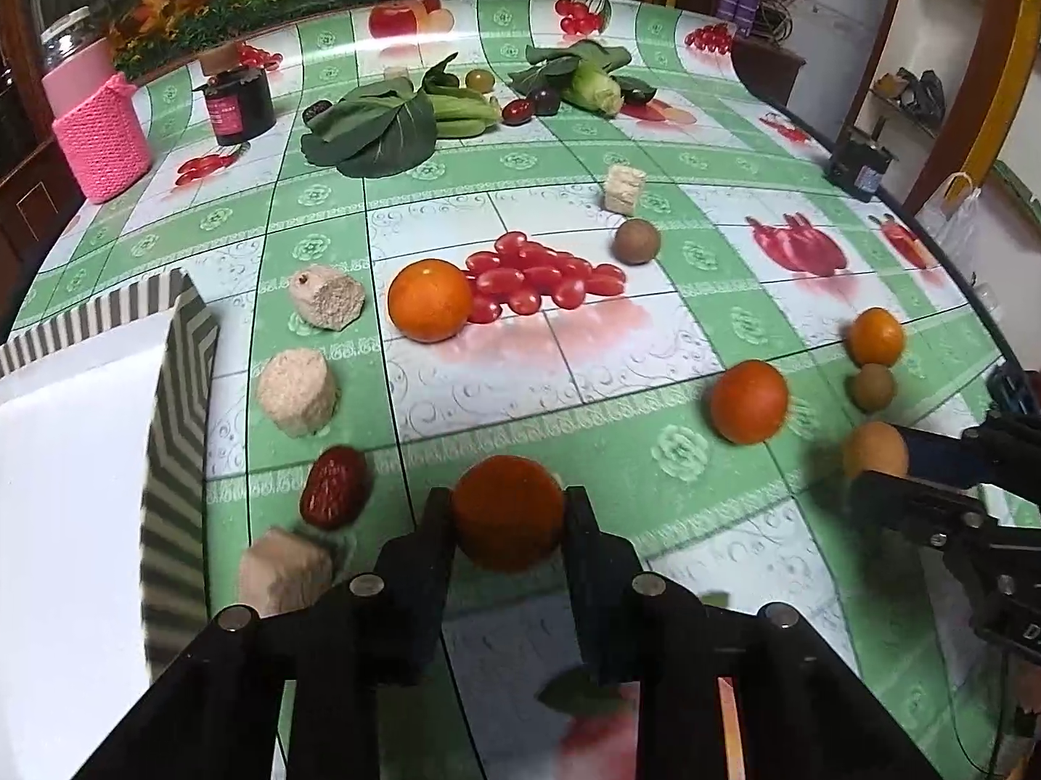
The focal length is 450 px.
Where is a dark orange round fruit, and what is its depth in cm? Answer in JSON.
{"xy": [505, 503], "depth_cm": 10.5}
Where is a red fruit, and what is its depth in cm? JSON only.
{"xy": [336, 490], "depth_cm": 12.5}
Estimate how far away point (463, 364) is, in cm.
16.9
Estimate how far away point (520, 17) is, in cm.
37.3
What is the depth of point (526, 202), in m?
0.23
